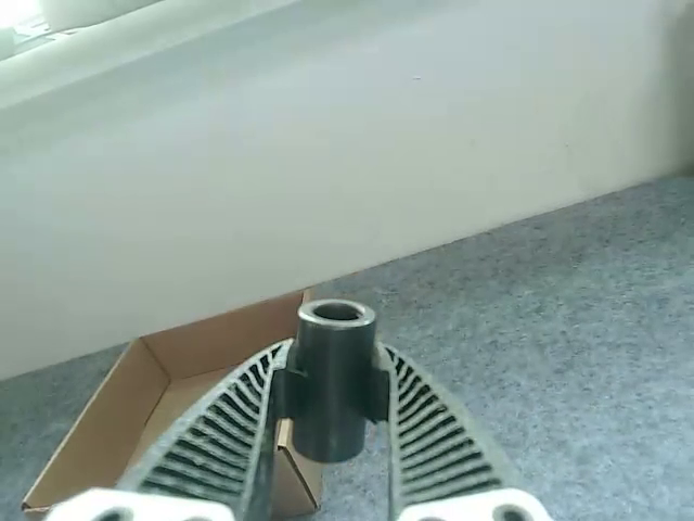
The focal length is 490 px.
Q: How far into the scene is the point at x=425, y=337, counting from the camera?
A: Roughly 359mm
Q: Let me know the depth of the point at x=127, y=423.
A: Roughly 350mm
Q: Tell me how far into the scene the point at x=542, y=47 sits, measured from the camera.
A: Roughly 397mm
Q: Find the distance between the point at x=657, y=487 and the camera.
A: Roughly 213mm
